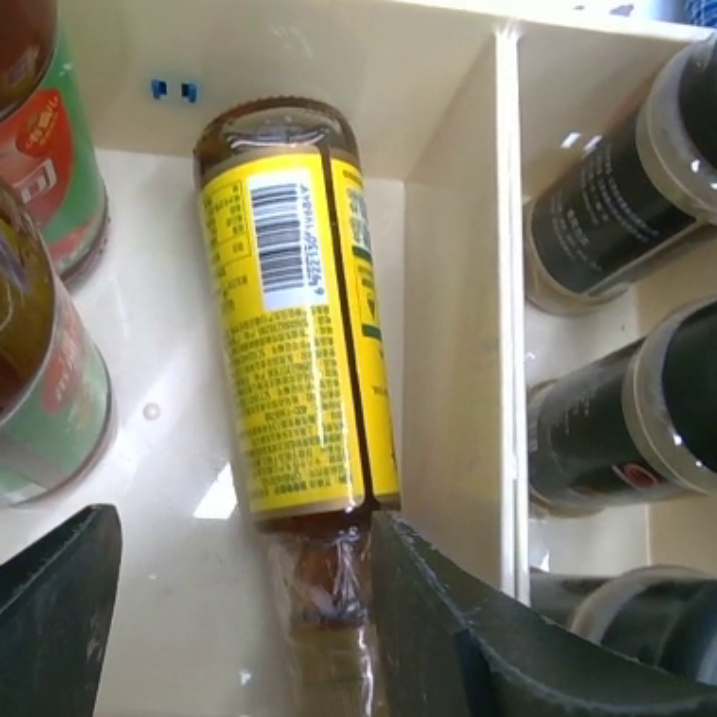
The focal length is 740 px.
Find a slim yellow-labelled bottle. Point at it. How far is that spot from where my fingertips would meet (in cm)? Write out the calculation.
Where the fingertips would meet: pixel (243, 525), depth ≈ 14.8 cm
Slim yellow-labelled bottle: pixel (279, 165), depth ≈ 17.7 cm
Ahead = object depth - fingertip depth = 17.7 - 14.8 = 2.9 cm
Right of the fingertips ≈ 0.7 cm
Down from the fingertips ≈ -8.2 cm
Distance = √(ahead² + right² + down²) = √(2.9² + 0.7² + (-8.2)²) = 8.7 cm
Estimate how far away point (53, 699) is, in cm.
10.2
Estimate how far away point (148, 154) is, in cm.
22.2
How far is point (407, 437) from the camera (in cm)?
20.6
